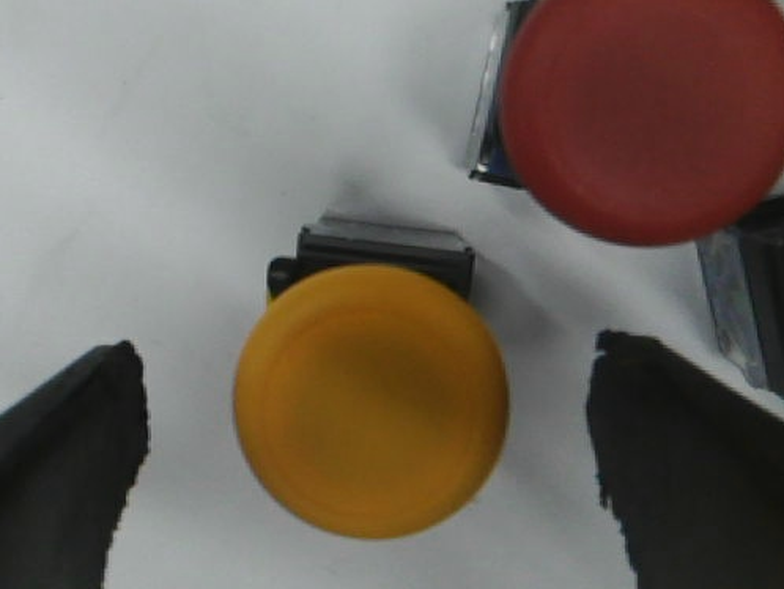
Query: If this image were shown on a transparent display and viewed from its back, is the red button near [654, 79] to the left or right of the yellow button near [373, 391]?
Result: Left
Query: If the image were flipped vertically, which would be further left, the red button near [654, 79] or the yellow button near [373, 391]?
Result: The yellow button
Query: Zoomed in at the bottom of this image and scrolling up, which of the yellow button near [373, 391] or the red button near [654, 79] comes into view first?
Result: The yellow button
